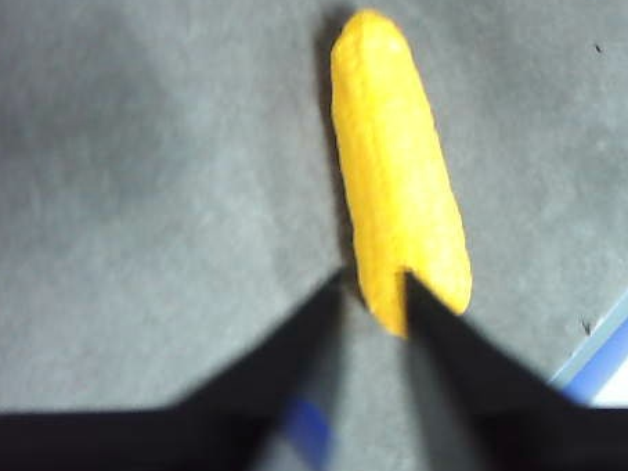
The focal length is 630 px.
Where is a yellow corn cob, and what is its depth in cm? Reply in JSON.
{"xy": [399, 194], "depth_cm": 23.7}
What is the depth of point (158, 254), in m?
0.217
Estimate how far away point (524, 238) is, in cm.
31.6
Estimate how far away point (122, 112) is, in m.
0.218
